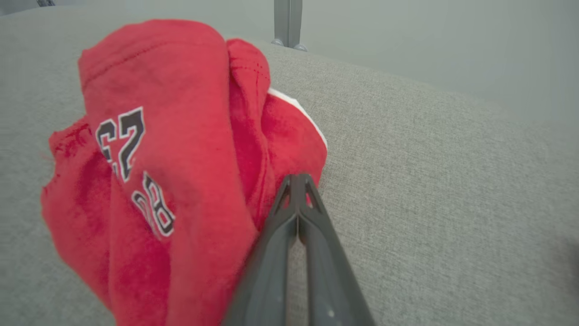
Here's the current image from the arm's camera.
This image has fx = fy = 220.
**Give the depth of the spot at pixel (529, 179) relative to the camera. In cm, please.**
16.9

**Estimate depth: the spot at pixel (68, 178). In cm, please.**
10.2

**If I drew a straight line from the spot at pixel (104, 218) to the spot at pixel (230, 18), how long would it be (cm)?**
66.3

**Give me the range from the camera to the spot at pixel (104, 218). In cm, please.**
9.9

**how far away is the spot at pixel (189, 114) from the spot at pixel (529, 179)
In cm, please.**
24.5

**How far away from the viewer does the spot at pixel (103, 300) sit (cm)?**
8.9

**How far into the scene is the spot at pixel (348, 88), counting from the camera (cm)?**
23.0

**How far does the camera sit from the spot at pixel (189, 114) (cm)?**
8.3

